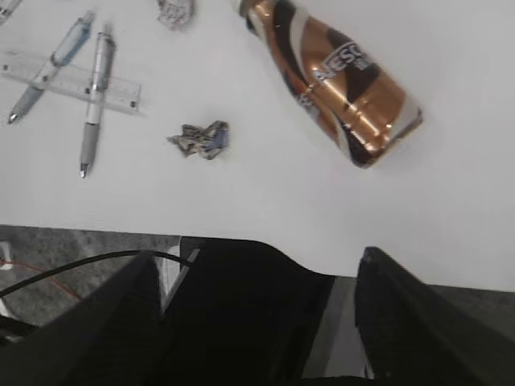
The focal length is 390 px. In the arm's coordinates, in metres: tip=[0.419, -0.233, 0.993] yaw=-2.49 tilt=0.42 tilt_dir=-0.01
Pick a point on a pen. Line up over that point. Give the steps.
Pen: at (106, 47)
Where the gripper would land: (336, 166)
Offset right in the image ≈ -0.210 m
Offset up in the image ≈ 0.099 m
Image right, in the arm's axes = (cos(yaw), sin(yaw)) = (cos(-2.49), sin(-2.49)) = (-0.795, -0.606)
Image up, in the arm's axes = (-sin(yaw), cos(yaw)) = (0.606, -0.795)
Move = offset right · image right + offset up · image up = -0.210 · (-0.795, -0.606) + 0.099 · (0.606, -0.795) = (0.227, 0.049) m
Target = tip + move = (0.419, -0.233) + (0.227, 0.049) = (0.646, -0.184) m
Distance to move = √(0.227² + 0.049²) = 0.232 m
Lined up before moving (within 0.02 m)? 0.232 ≥ 0.02, so no
